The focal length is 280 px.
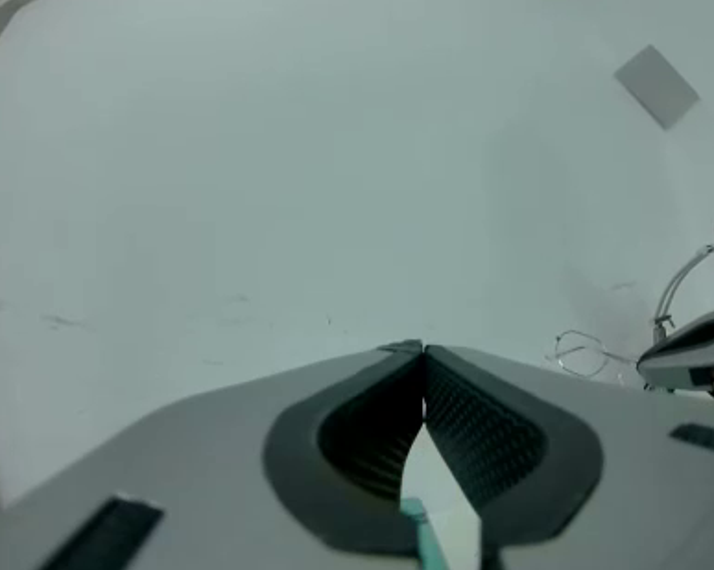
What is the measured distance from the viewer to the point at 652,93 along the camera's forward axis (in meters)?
0.340

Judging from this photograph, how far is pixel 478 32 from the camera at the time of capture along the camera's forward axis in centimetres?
39.8

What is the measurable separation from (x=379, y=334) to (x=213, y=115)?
434 mm

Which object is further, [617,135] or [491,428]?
[617,135]

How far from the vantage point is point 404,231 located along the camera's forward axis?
0.390 m

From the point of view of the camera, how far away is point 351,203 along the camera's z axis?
39.2 centimetres

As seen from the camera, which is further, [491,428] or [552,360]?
[552,360]

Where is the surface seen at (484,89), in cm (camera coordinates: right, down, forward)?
(22.8, -36.2, 39.5)

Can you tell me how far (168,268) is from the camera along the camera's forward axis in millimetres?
393

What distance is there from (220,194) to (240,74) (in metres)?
0.226

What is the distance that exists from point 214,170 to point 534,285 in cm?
52.8

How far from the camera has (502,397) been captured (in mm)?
72

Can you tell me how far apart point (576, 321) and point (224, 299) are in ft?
1.780

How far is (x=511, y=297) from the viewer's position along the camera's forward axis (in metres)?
0.385

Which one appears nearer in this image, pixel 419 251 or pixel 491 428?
pixel 491 428

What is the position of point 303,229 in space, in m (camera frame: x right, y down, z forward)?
(-0.077, -0.075, 0.392)

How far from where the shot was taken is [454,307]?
0.386m

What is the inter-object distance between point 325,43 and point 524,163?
0.437m

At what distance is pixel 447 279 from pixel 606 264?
1.048 ft

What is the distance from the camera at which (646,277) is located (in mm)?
380

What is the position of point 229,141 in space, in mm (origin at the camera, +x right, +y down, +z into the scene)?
(-210, -213, 395)
